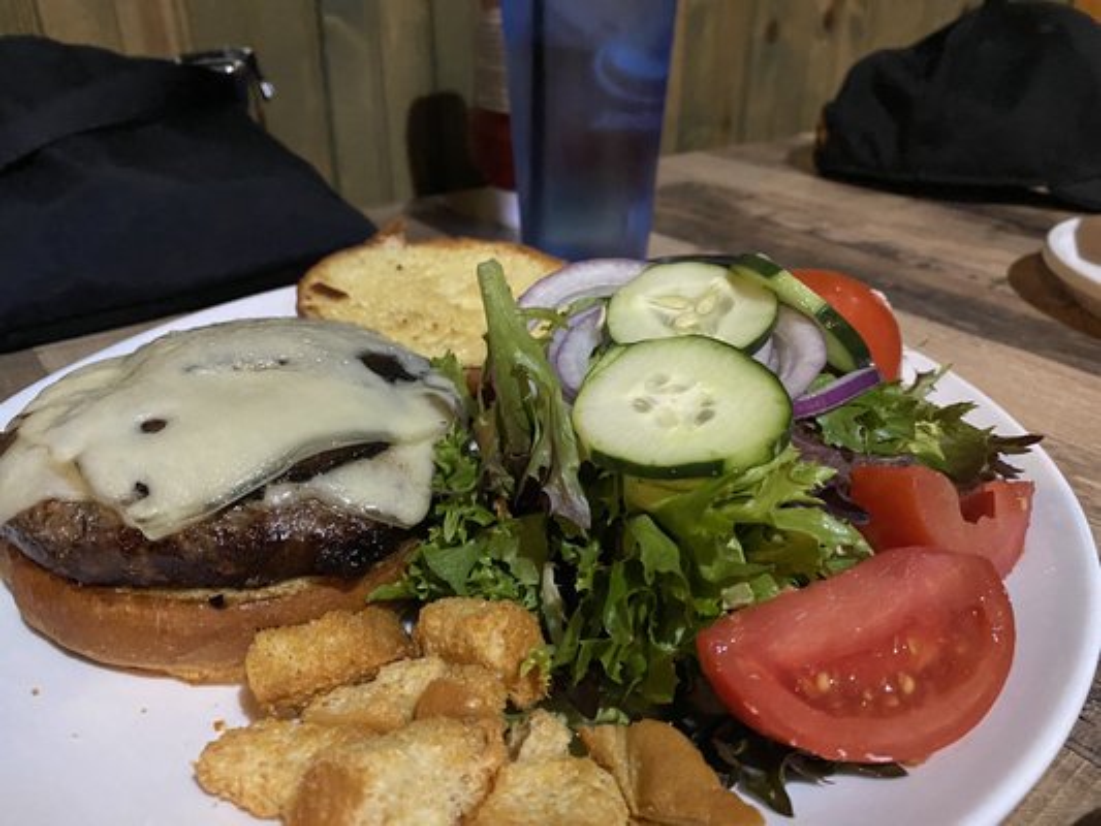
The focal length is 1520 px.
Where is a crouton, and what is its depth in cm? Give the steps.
Pixel: (410, 694)
Edge pixels: (302, 711), (500, 684)
Apparent span = sqrt((500 - 302)**2 + (711 - 684)**2) = 200 px
True span ~ 4.2 cm
Depth = focal length * true span / apparent span = 1520 * 4.2 / 200 = 31.9 cm
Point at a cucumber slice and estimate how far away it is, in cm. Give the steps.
Pixel: (680, 409)
Edge pixels: (573, 411), (790, 409)
Apparent span = sqrt((790 - 573)**2 + (411 - 409)**2) = 217 px
True span ~ 4.8 cm
Depth = focal length * true span / apparent span = 1520 * 4.8 / 217 = 33.6 cm
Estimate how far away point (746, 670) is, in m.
0.311
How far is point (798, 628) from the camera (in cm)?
31.7
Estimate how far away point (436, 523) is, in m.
0.367
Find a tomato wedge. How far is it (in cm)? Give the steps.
Pixel: (870, 655)
Edge pixels: (713, 684), (1011, 630)
Apparent span = sqrt((1011 - 713)**2 + (684 - 630)**2) = 303 px
True span ~ 6.2 cm
Depth = focal length * true span / apparent span = 1520 * 6.2 / 303 = 31.1 cm
